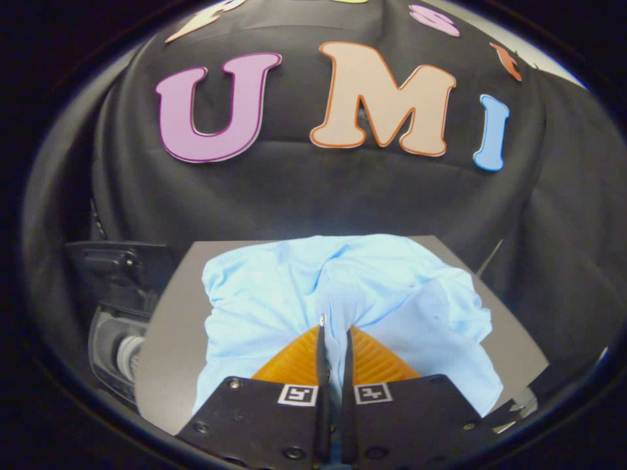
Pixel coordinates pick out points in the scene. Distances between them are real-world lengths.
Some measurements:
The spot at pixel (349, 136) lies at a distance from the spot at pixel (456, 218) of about 44 centimeters.
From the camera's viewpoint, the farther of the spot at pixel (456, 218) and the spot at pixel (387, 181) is the spot at pixel (456, 218).
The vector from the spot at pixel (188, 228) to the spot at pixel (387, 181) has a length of 54 centimeters.
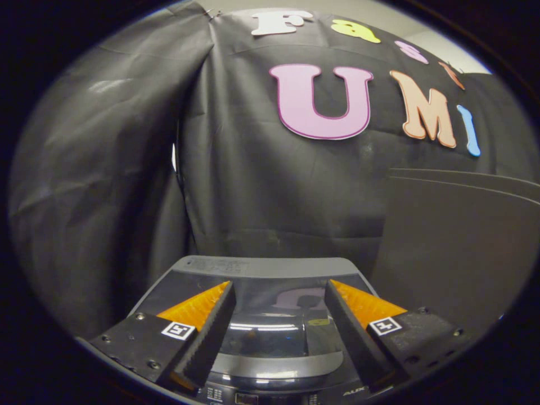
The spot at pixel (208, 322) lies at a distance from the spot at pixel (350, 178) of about 48 centimeters.
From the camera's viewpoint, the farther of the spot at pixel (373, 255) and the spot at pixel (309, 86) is the spot at pixel (373, 255).
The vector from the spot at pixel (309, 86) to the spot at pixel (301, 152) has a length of 23 centimeters.
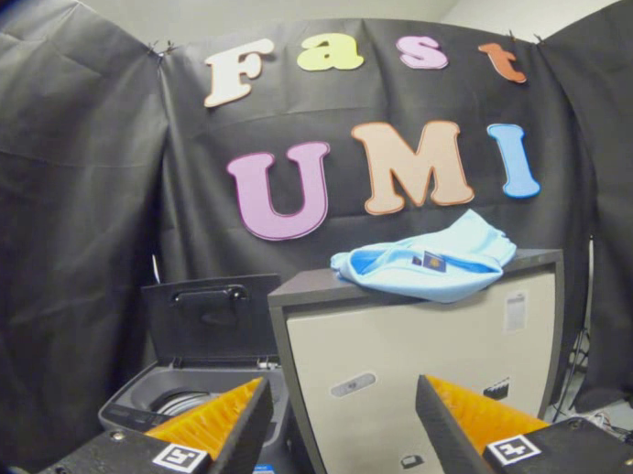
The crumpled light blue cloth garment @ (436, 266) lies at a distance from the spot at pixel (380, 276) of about 6 centimeters.
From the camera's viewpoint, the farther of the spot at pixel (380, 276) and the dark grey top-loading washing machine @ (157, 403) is the dark grey top-loading washing machine @ (157, 403).
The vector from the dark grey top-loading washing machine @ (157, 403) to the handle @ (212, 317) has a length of 31 centimeters.
